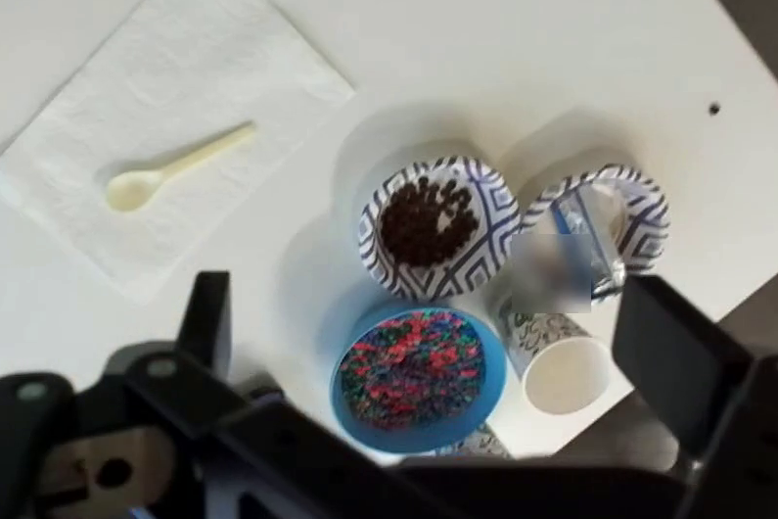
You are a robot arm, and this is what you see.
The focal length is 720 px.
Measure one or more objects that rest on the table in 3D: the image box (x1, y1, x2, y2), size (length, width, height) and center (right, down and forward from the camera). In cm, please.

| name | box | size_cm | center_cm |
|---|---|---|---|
| patterned paper bowl | [358, 157, 521, 301] | [14.0, 13.6, 5.3] | [4.2, -3.5, 68.0] |

